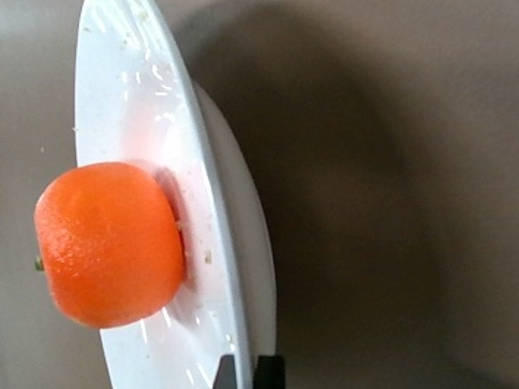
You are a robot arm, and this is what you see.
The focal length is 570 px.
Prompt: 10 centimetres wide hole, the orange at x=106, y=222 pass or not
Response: yes

